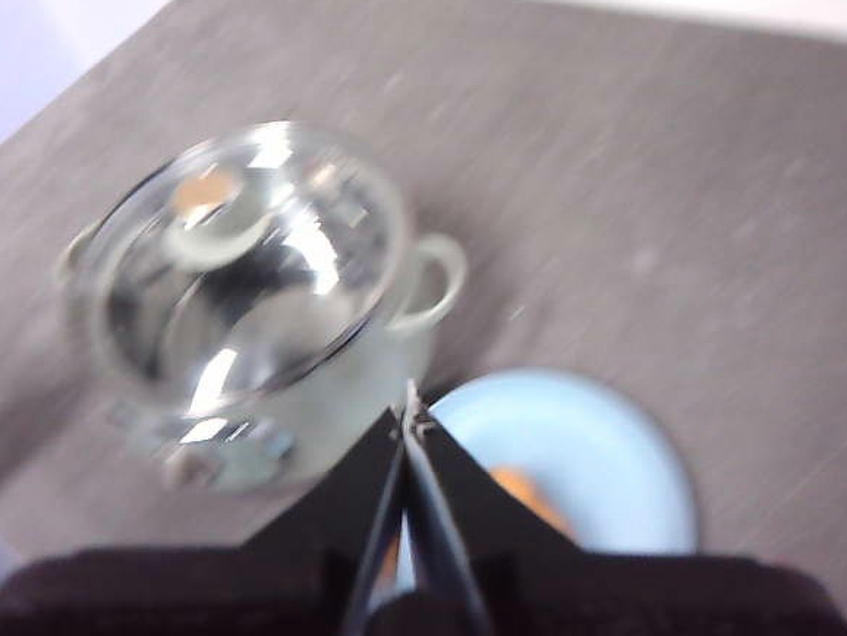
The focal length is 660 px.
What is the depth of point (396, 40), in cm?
80.9
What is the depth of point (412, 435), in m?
0.113
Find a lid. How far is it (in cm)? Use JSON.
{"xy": [214, 321], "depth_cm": 56.0}
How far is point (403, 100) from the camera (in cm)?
73.9
